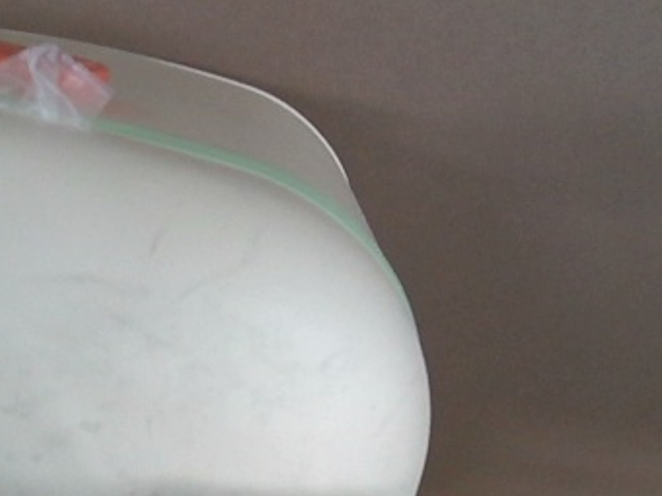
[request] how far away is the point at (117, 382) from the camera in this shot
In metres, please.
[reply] About 0.129 metres.
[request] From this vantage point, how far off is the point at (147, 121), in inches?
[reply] About 6.1 inches.
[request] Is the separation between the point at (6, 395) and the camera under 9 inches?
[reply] Yes.
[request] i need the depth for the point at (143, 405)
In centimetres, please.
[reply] About 13.0 centimetres.
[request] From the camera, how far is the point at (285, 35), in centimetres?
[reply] About 28.7 centimetres.
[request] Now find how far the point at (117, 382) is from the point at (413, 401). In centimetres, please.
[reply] About 5.8 centimetres.
